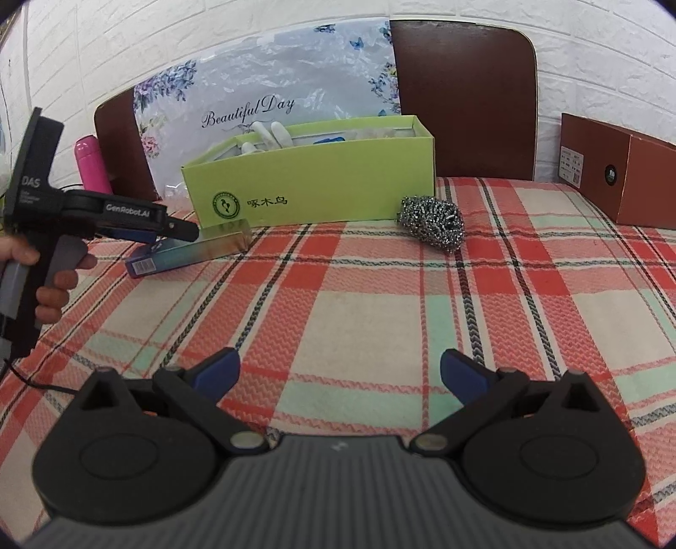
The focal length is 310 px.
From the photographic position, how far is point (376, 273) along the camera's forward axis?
254mm

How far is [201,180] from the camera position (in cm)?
31.9

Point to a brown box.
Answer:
(620,177)

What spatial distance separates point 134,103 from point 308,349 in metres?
0.590

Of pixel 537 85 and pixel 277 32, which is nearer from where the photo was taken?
pixel 537 85

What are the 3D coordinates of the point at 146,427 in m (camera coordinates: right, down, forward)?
(-0.042, 0.033, 0.053)

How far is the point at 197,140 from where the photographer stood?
1.554ft

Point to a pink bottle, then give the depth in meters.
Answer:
(90, 164), 0.469 meters

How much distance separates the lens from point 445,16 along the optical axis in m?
0.319

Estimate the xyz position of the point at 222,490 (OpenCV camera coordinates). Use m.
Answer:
(-0.020, 0.036, 0.041)

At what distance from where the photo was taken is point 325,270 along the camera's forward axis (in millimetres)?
265

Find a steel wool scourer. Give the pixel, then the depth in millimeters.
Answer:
(433, 223), 259 millimeters

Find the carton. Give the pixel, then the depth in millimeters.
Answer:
[191, 254], 295 millimeters

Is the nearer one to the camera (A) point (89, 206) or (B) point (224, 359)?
(B) point (224, 359)

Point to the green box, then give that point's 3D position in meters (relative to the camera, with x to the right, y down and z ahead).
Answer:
[312,185], at (-0.028, -0.092, 0.312)

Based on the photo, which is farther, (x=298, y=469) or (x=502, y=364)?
(x=502, y=364)

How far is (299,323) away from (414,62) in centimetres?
38.1

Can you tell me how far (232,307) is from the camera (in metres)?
0.234

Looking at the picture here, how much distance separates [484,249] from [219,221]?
29.0 centimetres

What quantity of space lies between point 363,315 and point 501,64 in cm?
40.3

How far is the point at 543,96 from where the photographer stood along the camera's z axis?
0.348 meters

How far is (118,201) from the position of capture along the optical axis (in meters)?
0.176
